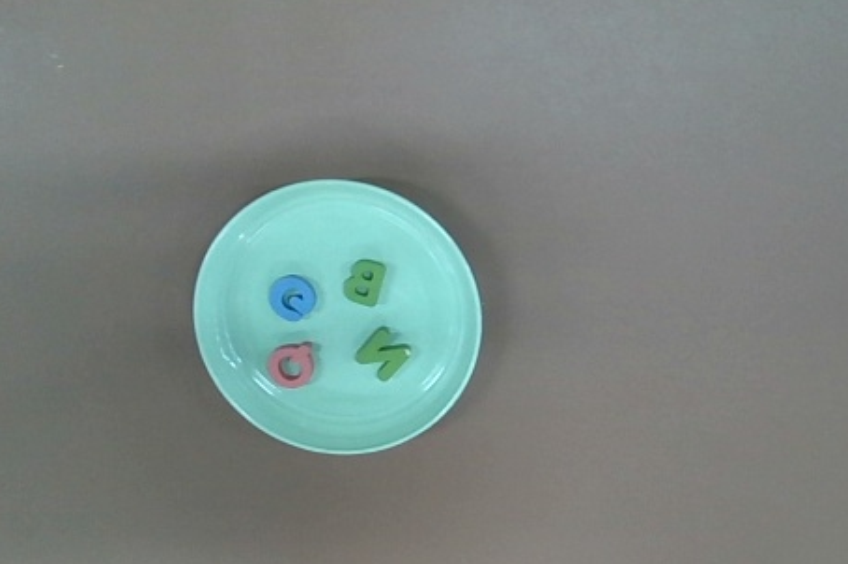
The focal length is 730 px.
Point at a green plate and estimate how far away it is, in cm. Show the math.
Location: (339, 309)
Edges: (195, 316), (480, 316)
Size in the image = 480 - 195 = 285 px
Real size ≈ 19.7 cm
Depth = focal length * real size / size in the image = 730 * 19.7 / 285 = 50.5 cm
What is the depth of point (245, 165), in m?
0.490
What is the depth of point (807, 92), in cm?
47.3
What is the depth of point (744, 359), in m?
0.531
